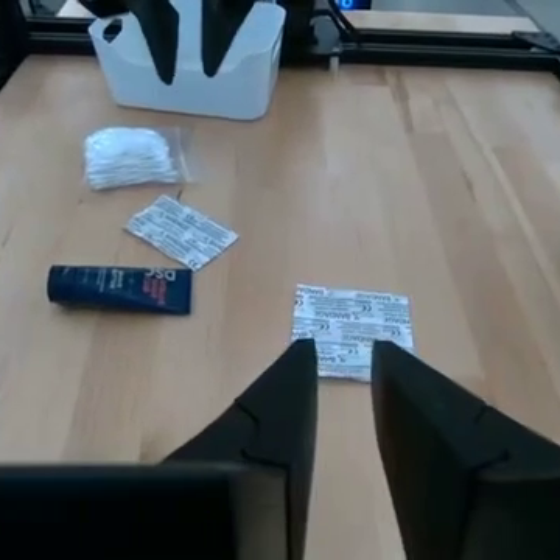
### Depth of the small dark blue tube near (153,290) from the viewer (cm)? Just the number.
38.3

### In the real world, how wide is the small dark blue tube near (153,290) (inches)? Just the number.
1.2

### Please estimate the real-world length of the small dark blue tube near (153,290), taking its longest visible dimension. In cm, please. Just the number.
10.2

